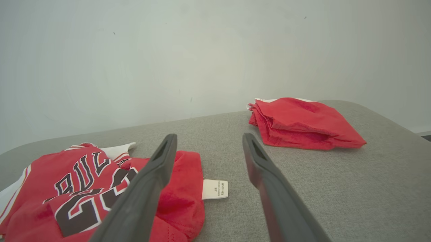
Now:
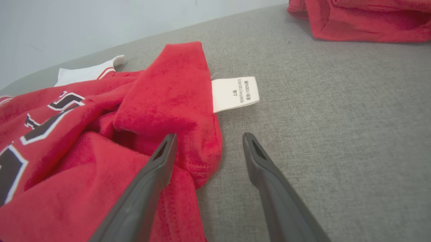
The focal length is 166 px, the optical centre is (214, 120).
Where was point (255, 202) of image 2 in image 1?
out of view
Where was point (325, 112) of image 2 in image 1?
hidden
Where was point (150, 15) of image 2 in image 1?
[154, 106]
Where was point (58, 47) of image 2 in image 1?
[69, 120]
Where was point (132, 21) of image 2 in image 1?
[139, 108]
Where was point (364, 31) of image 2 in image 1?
[292, 142]
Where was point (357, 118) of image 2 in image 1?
hidden
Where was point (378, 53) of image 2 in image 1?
[301, 156]
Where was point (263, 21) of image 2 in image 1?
[235, 125]
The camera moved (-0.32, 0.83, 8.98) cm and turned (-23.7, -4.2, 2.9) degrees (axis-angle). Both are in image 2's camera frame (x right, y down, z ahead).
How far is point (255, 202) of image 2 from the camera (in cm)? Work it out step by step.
Same point in image 1: out of view, so can't triangulate
Depth ≈ 9.6 cm
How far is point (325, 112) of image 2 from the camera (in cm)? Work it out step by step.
Same point in image 1: hidden, so can't triangulate
Depth ≈ 11.8 cm
